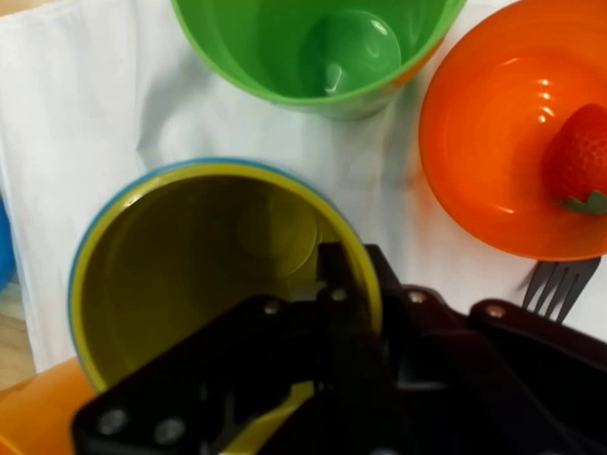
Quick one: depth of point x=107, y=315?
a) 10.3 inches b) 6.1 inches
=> b) 6.1 inches
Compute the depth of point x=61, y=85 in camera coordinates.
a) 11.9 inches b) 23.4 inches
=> a) 11.9 inches
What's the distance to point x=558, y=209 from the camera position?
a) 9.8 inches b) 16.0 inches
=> a) 9.8 inches
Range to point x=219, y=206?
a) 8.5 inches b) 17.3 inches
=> a) 8.5 inches
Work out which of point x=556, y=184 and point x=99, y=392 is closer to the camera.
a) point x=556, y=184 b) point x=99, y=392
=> b) point x=99, y=392
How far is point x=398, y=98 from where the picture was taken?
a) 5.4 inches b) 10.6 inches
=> b) 10.6 inches
